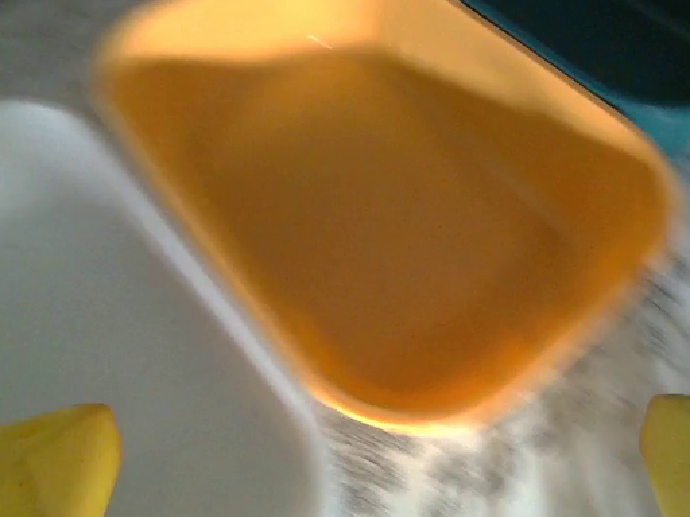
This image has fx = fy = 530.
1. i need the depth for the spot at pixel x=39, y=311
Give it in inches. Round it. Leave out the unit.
10
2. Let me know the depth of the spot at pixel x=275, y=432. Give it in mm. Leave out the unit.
220
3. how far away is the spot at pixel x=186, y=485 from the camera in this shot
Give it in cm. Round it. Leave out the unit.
21
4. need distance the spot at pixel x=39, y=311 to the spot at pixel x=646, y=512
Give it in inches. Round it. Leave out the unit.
11
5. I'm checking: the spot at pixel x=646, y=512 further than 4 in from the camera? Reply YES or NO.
YES.
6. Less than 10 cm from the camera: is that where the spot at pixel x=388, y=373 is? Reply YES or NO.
NO.
